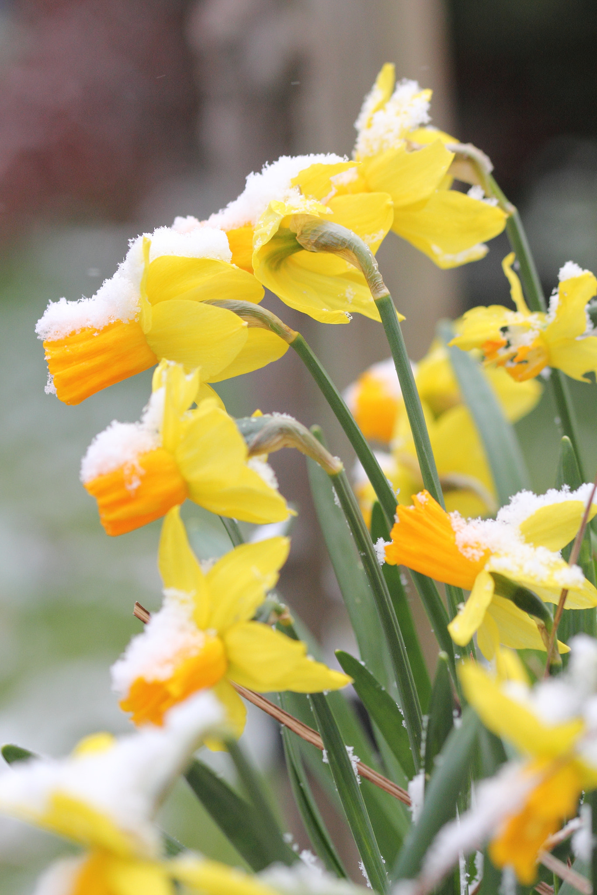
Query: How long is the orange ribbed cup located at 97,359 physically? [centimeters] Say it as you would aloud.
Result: Two centimetres
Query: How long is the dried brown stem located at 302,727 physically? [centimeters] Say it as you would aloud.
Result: Seven centimetres
